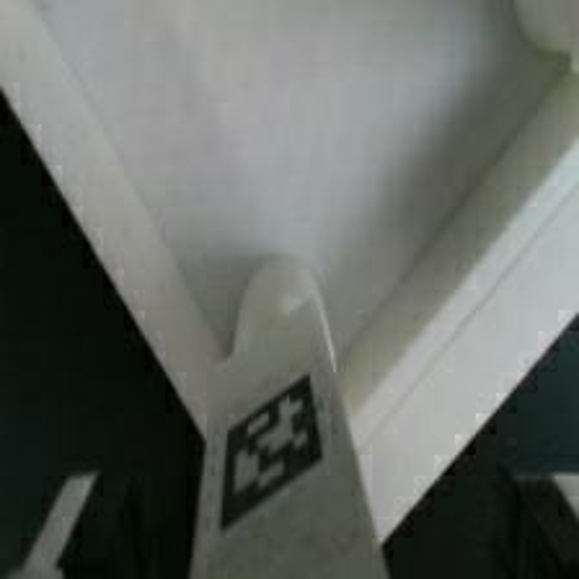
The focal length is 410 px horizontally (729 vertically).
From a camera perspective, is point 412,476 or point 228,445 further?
point 412,476

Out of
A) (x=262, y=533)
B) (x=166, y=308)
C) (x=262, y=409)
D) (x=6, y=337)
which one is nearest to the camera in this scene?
(x=262, y=533)

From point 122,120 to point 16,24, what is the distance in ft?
0.10

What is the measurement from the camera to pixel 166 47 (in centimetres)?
13.1

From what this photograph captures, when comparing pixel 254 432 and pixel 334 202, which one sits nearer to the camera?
pixel 254 432

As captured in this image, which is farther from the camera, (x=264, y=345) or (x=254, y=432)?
(x=264, y=345)

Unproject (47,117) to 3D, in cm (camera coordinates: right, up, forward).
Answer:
(-6.6, 2.5, 11.0)

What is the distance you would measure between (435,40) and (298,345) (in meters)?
0.08

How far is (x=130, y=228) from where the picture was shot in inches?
4.91

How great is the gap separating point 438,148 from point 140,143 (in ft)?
0.33

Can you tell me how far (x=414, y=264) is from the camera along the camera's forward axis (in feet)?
0.48

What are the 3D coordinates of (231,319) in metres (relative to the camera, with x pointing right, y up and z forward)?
(-0.023, -0.007, 0.148)

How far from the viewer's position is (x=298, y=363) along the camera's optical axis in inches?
3.84

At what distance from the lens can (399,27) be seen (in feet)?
0.43

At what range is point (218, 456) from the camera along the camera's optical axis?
89mm

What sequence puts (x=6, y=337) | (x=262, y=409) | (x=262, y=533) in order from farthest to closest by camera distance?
(x=6, y=337) > (x=262, y=409) > (x=262, y=533)

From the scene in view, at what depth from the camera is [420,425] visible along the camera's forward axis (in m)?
0.13

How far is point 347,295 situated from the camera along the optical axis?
0.15 metres

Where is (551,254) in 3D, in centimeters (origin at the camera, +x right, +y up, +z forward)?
(7.6, 0.5, 12.1)

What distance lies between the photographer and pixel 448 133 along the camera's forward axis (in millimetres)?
139

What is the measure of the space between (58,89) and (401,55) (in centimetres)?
10.5

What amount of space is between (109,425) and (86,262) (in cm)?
3.7

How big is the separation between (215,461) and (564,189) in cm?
10.6
